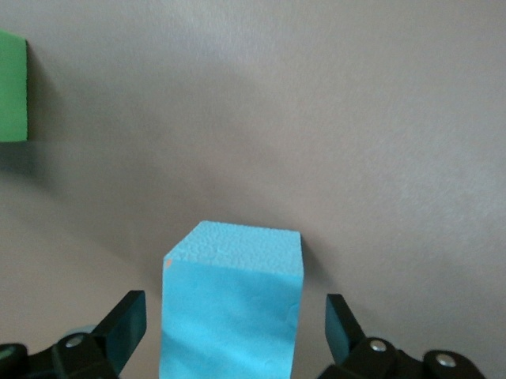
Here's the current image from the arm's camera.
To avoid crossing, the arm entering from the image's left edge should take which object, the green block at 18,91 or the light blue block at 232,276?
the green block
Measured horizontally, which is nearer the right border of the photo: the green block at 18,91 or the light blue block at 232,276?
the light blue block
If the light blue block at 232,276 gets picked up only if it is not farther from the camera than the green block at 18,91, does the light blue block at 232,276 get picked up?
yes
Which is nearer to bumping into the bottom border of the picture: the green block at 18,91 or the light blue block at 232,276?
the light blue block
